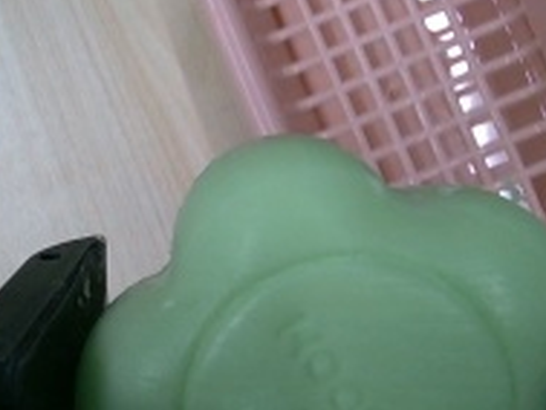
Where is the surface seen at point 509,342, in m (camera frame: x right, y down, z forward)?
(0.026, 0.015, 0.071)

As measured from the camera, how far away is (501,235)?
7.4cm

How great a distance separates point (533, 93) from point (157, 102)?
0.336 ft

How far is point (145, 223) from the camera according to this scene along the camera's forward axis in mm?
182

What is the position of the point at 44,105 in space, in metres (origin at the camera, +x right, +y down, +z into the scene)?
(-0.068, -0.029, 0.184)

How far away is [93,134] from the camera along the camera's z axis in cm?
18.4

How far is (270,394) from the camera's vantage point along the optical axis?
0.219 ft

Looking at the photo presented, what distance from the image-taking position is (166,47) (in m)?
0.185

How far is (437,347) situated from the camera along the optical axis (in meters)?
0.067

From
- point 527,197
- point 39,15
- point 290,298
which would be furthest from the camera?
point 39,15

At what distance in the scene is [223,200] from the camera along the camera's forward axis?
0.071 metres

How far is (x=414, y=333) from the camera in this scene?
67mm

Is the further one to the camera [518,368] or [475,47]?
[475,47]

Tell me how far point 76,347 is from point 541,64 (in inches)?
5.43

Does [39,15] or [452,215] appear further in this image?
[39,15]

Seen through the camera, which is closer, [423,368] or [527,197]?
[423,368]

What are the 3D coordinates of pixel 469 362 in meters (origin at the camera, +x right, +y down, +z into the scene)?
(0.021, 0.017, 0.068)

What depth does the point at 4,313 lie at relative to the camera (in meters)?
0.071

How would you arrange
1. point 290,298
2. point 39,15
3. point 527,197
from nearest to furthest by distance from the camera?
point 290,298
point 527,197
point 39,15

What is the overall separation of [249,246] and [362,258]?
1.2 cm

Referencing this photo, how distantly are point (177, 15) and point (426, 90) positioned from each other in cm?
7.5

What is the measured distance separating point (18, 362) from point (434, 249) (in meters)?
0.046

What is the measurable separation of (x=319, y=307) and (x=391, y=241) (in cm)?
1.1
